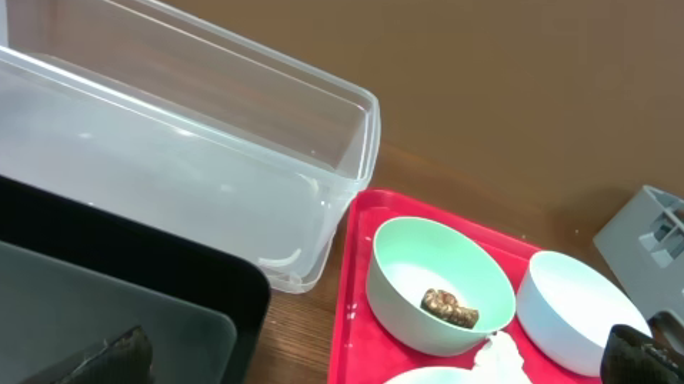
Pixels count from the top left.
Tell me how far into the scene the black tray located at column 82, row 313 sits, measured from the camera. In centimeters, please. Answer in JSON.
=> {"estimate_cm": 27.1}
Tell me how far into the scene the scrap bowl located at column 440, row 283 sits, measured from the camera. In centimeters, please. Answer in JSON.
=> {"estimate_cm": 38.2}
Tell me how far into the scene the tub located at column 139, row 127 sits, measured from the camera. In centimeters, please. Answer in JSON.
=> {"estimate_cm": 28.6}
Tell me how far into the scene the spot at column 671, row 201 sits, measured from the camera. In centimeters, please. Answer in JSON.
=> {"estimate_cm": 58.8}
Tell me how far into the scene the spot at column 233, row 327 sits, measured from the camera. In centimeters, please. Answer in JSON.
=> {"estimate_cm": 29.9}
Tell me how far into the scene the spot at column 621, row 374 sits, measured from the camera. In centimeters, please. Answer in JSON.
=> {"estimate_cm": 8.4}
